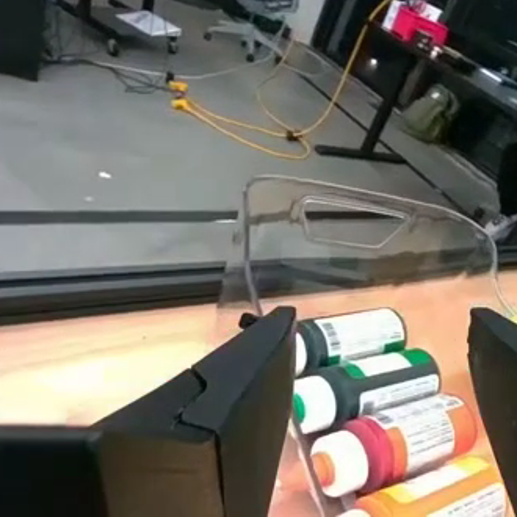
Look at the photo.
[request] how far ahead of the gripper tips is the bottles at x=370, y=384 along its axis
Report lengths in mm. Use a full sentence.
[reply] The forward distance from the fingertips along the gripper's axis to the bottles at x=370, y=384 is 137 mm.
